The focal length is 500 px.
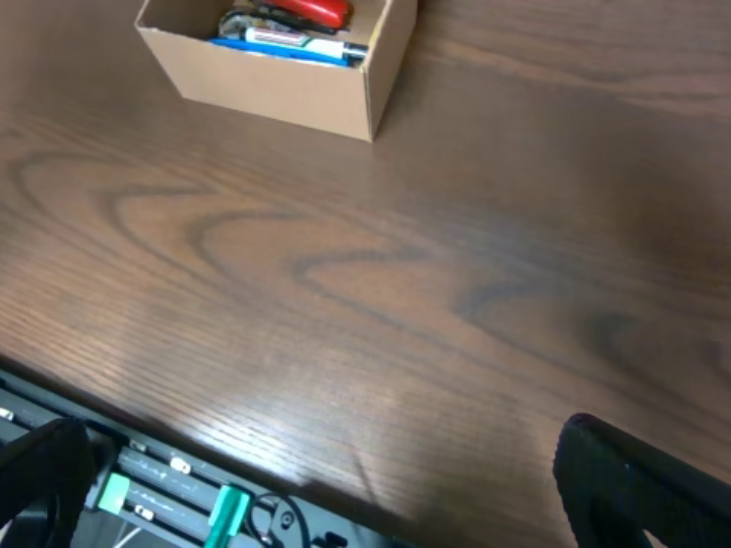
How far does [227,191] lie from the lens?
1.413 ft

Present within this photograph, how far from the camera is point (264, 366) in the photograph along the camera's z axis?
1.271 ft

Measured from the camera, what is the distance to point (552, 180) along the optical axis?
0.417m

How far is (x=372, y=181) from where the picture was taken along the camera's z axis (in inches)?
16.75

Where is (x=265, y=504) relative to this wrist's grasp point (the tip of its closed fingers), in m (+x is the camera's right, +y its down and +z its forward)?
(-0.061, 0.127, 0.246)

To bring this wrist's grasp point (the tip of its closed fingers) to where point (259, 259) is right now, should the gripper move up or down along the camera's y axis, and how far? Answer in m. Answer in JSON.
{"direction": "up", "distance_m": 0.047}

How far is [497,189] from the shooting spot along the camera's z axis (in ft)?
1.370

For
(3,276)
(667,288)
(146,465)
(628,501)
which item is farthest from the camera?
(3,276)

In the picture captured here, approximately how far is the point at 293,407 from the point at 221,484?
7.5 cm

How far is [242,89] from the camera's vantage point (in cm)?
41.0

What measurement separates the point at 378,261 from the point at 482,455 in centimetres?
16.5

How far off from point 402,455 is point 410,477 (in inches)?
0.60

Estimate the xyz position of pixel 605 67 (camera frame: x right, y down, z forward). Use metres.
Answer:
(0.205, -0.178, 0.443)

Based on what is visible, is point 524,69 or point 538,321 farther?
point 524,69

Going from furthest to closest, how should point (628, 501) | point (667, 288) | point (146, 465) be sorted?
point (667, 288)
point (146, 465)
point (628, 501)

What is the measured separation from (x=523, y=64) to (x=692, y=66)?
0.135 m

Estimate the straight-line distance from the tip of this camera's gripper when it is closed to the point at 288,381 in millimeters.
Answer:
298

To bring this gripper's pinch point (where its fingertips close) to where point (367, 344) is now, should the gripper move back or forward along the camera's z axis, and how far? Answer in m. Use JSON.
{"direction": "forward", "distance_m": 0.294}

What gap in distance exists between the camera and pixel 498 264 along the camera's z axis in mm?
401

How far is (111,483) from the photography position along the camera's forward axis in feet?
1.140

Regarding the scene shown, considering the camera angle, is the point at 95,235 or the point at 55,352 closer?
the point at 55,352

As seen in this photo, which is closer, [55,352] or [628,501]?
[628,501]

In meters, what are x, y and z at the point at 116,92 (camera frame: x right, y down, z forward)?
(-0.247, -0.181, 0.467)

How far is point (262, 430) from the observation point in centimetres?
37.5

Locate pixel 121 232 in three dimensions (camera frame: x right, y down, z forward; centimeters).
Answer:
(-22.0, -3.8, 42.5)

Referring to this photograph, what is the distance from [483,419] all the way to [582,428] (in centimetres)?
29.4

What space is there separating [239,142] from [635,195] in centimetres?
33.5
